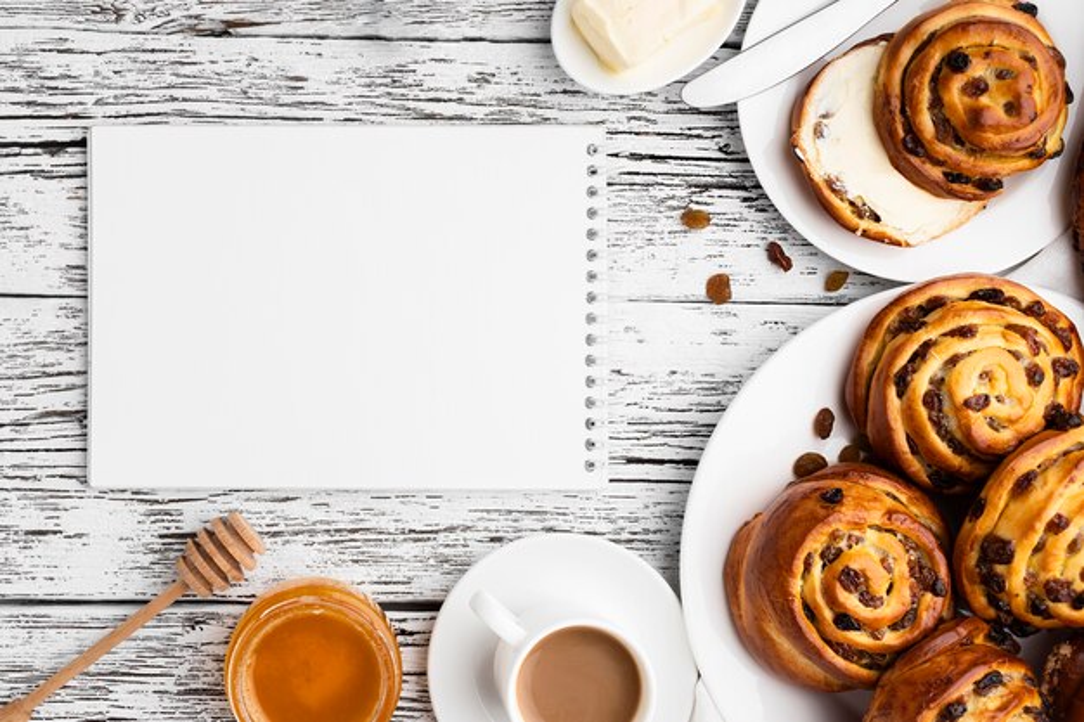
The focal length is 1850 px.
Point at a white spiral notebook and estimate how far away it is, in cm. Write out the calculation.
Pixel: (345, 307)
Endpoints: (92, 307), (601, 307)
Size in pixels = 601 - 92 = 509 px
Real size ≈ 21.6 cm
Depth = focal length * real size / size in pixels = 1850 * 21.6 / 509 = 78.5 cm
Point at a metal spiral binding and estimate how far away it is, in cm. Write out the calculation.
Pixel: (594, 321)
Endpoints: (594, 144), (594, 470)
Size in pixels = 470 - 144 = 326 px
Real size ≈ 13.9 cm
Depth = focal length * real size / size in pixels = 1850 * 13.9 / 326 = 78.9 cm
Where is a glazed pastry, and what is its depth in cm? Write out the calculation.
Pixel: (838, 577)
Endpoints: (750, 653), (929, 501)
Size in pixels = sqrt((929 - 750)^2 + (653 - 501)^2) = 235 px
Real size ≈ 9.2 cm
Depth = focal length * real size / size in pixels = 1850 * 9.2 / 235 = 72.4 cm
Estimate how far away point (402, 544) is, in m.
0.794
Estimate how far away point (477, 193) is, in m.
0.787
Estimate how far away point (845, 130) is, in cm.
76.7
